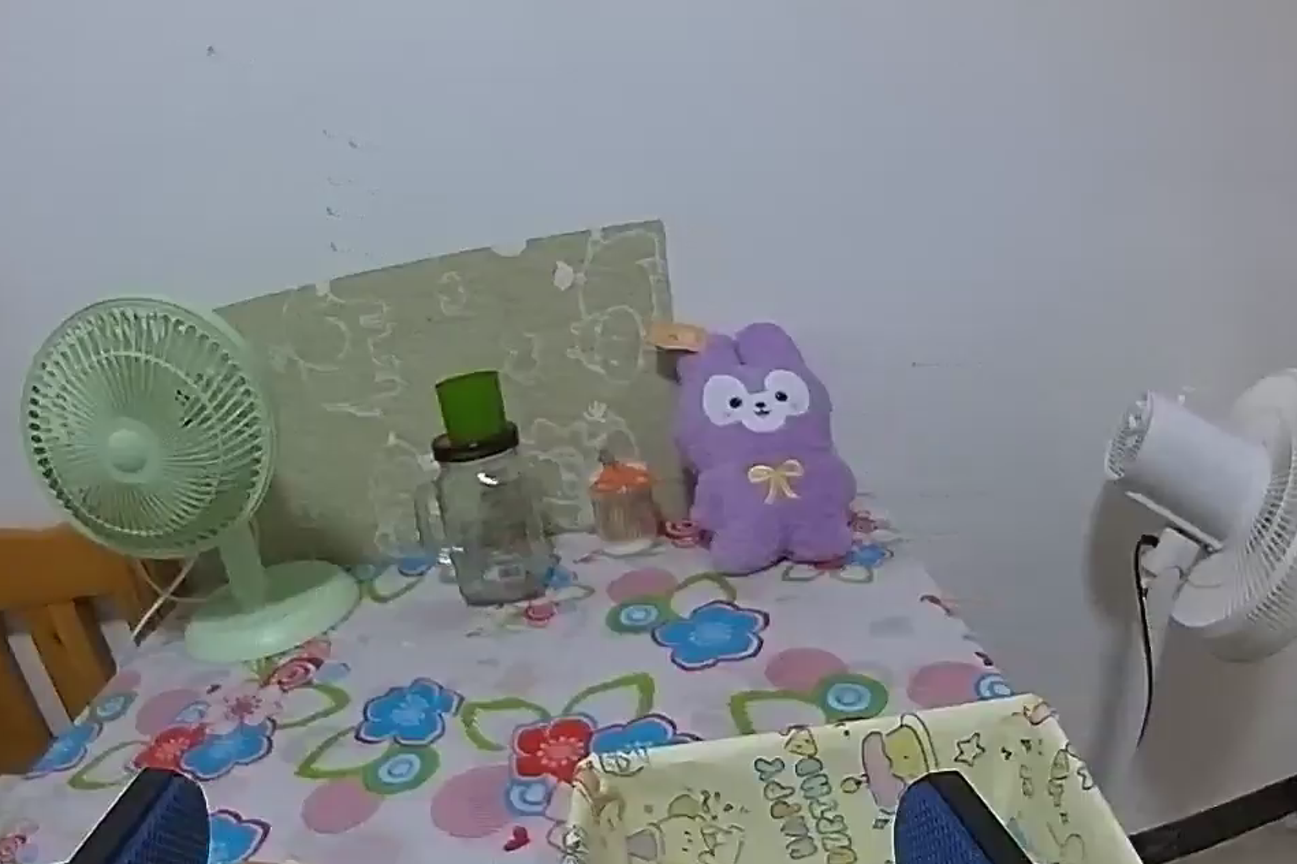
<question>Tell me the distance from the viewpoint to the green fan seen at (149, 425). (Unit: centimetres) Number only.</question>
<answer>57</answer>
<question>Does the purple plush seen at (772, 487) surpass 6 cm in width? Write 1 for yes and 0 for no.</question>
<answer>1</answer>
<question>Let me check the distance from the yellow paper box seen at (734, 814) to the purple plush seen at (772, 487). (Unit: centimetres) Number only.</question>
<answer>37</answer>
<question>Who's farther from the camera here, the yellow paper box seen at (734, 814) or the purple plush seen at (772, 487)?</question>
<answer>purple plush</answer>
